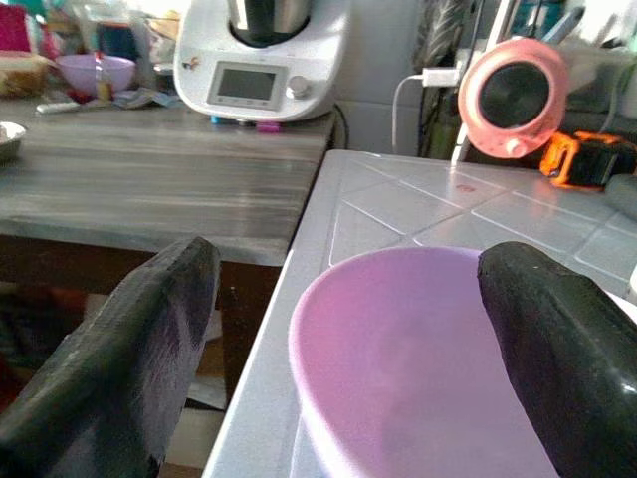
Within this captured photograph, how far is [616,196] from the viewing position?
0.455 m

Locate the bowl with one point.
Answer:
(418, 349)

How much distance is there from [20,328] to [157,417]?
4.066 feet

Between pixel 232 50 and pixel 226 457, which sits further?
pixel 232 50

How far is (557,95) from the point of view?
1.695ft

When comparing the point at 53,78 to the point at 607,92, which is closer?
the point at 607,92

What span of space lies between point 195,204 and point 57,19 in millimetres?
801

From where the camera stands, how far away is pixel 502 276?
88 mm

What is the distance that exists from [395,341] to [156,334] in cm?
11.7

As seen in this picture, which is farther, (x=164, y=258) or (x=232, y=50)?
(x=232, y=50)

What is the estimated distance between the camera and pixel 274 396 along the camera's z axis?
186 millimetres

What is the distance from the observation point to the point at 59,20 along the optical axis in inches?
34.49

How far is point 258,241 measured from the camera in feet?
1.066

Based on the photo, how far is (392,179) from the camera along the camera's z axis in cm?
50.7

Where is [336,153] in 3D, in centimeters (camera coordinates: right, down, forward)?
(2.8, -11.8, 60.0)

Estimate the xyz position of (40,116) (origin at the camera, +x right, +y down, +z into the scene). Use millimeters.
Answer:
(-448, -188, 649)

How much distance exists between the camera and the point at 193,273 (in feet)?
0.274

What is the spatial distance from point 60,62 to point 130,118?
25.9 cm
